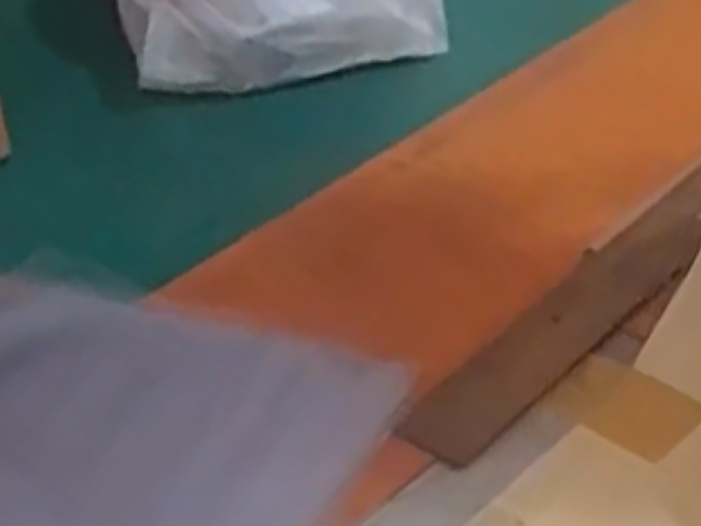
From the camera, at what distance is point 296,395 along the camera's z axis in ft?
2.186

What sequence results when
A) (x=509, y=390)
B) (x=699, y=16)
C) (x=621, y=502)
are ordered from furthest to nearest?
(x=699, y=16) → (x=509, y=390) → (x=621, y=502)

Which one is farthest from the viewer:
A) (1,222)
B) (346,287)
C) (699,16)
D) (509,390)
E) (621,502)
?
(699,16)

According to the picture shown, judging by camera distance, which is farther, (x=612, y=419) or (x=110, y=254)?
(x=110, y=254)

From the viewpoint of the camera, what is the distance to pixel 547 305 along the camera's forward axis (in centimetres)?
71.0

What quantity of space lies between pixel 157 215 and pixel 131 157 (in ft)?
0.154

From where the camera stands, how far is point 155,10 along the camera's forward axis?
963mm

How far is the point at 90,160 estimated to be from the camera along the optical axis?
916 millimetres

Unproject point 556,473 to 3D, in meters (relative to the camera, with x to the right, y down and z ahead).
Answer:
(0.100, 0.102, 0.602)

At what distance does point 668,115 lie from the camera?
87.9 cm

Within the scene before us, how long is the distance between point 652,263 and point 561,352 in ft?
0.323

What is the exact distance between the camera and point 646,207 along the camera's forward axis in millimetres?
773

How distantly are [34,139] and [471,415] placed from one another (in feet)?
1.464

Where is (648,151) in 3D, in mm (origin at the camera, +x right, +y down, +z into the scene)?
(203, -76, 849)

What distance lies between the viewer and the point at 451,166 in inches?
32.59

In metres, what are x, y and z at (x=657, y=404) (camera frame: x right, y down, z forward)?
(0.157, 0.072, 0.632)

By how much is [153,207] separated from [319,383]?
315 millimetres

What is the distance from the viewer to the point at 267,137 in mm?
965

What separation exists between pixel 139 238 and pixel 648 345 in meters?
0.421

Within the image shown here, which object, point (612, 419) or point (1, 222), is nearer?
point (612, 419)

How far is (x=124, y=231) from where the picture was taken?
928mm

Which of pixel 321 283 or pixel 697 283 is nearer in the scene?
pixel 697 283

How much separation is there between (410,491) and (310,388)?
0.097 m
